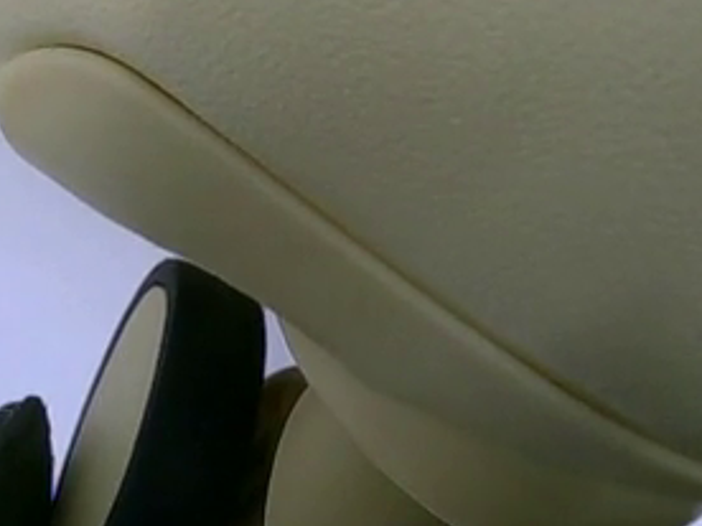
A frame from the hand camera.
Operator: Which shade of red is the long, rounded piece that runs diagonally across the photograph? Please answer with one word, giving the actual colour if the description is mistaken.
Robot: Beige
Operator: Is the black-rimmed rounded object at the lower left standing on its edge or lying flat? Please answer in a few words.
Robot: Standing on its edge, tilted
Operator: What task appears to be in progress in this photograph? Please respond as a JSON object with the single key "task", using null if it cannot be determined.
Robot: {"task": null}
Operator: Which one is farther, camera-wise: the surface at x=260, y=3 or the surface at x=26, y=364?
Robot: surface at x=26, y=364
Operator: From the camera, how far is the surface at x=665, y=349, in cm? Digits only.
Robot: 6.2
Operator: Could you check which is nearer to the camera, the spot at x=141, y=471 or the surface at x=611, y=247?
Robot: surface at x=611, y=247
